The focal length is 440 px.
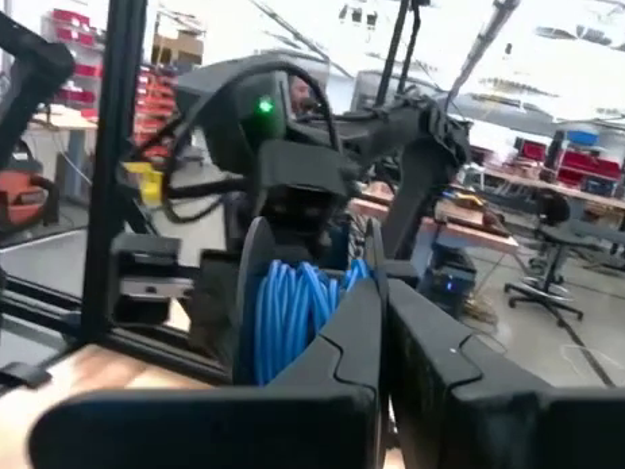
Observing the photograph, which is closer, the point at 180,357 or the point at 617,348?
the point at 180,357

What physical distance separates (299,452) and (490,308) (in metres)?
3.508

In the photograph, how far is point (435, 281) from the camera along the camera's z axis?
2.480 meters

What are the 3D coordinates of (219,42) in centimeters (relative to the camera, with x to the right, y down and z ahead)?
(-95.3, -197.7, 450.5)

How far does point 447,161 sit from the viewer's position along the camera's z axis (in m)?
0.519

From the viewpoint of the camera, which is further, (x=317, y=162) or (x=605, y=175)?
(x=605, y=175)

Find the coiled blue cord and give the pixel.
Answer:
(301, 314)

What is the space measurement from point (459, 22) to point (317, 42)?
1.516 metres

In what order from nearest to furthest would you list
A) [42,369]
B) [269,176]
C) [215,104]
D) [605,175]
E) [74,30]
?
[269,176] < [215,104] < [42,369] < [74,30] < [605,175]

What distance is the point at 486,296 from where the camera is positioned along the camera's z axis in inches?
136.90

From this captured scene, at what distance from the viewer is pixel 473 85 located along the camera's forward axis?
4819 millimetres

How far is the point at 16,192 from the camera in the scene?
2837mm

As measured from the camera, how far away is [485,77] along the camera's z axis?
4765mm

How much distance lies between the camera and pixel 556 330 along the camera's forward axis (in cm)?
312.8

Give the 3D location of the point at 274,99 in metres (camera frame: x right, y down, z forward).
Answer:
(-0.024, -0.088, 0.283)

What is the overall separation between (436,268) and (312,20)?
3458 millimetres

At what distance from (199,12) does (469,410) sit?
501.1cm

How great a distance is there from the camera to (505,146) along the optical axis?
15.217ft
